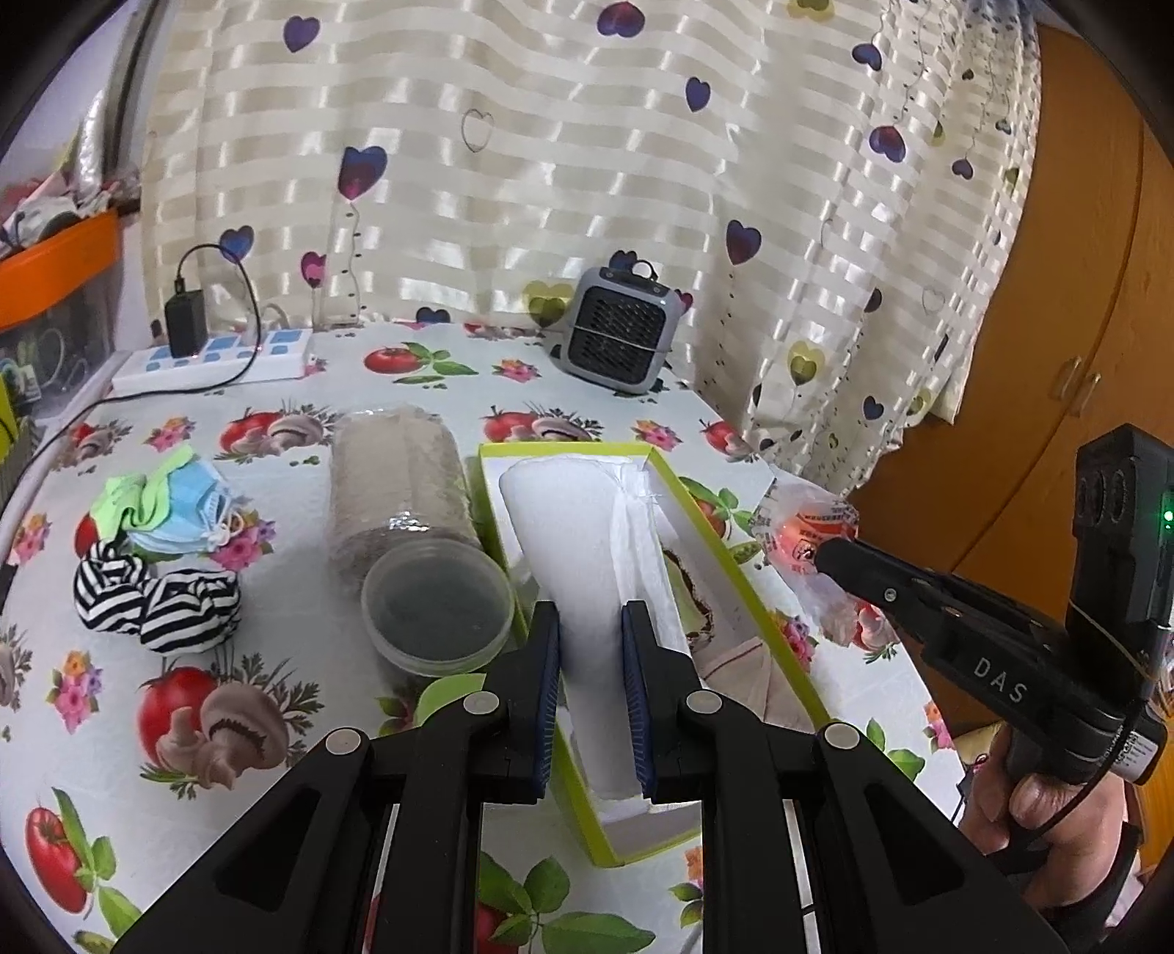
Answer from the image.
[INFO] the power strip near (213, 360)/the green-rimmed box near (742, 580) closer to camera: The green-rimmed box.
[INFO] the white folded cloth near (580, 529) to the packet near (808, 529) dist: 11 cm.
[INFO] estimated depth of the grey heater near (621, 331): 47 cm.
